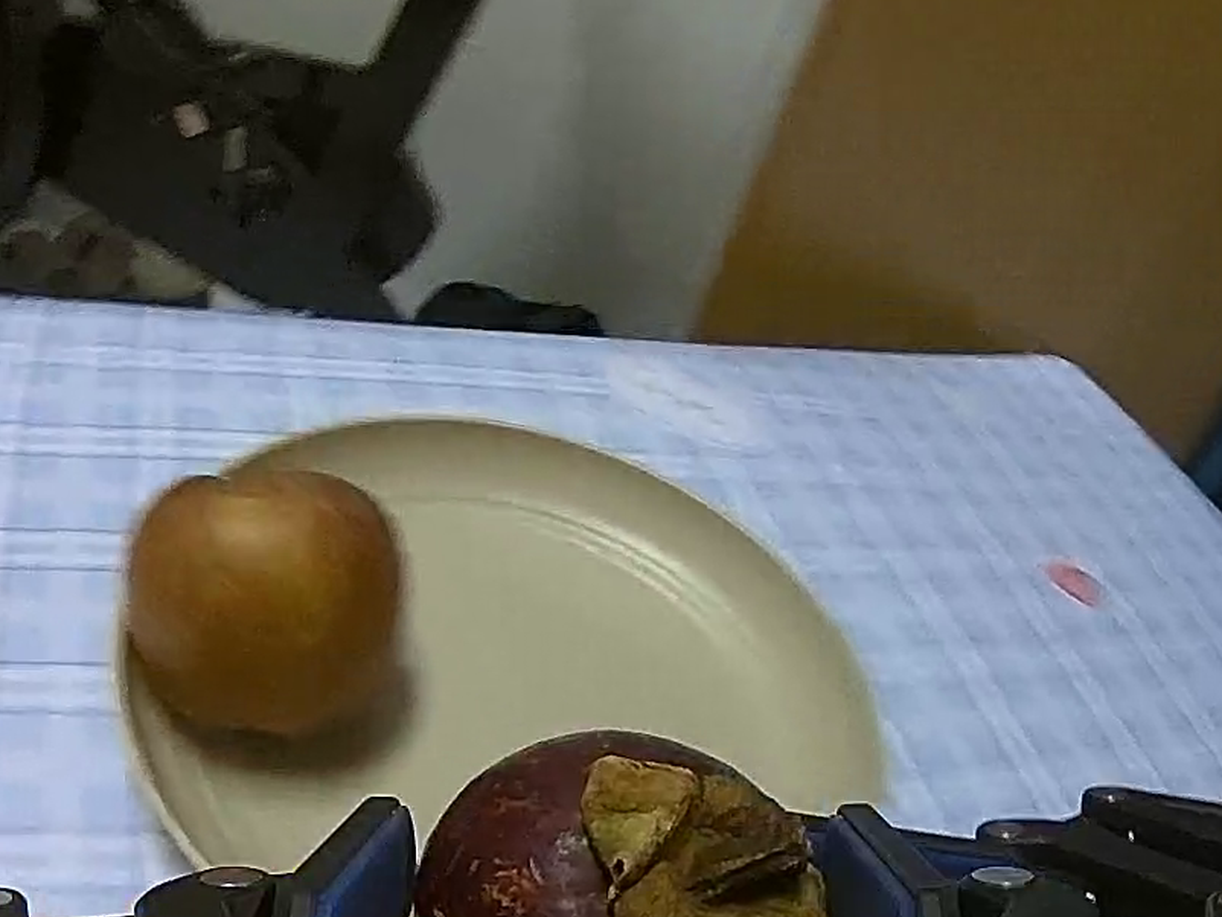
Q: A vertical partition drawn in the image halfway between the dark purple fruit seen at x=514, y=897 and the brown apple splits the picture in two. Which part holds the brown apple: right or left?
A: left
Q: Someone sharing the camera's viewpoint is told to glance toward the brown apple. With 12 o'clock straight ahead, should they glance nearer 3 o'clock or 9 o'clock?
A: 9 o'clock
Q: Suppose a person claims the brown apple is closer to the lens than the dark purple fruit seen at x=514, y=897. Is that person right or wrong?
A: wrong
